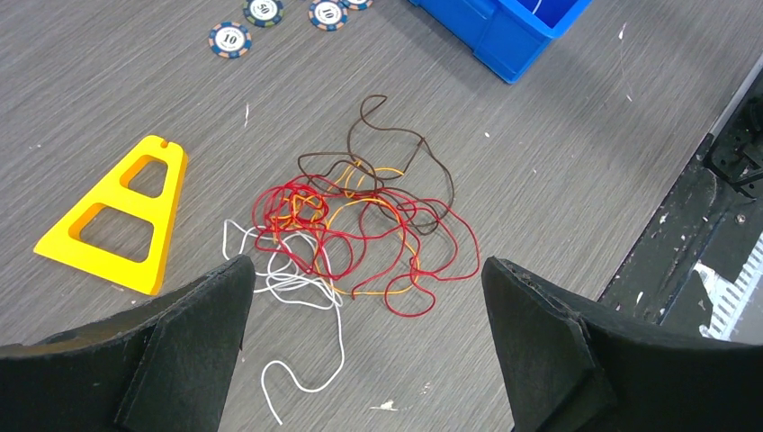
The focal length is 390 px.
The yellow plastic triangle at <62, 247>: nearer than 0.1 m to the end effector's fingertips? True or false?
false
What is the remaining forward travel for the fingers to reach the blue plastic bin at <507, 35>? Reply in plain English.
Looking down the gripper's axis, the fingertips are behind the blue plastic bin at <507, 35> by 29 cm.
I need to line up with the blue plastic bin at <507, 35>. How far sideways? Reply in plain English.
To be in line with the blue plastic bin at <507, 35>, the fingertips should slide 13 cm to the right.
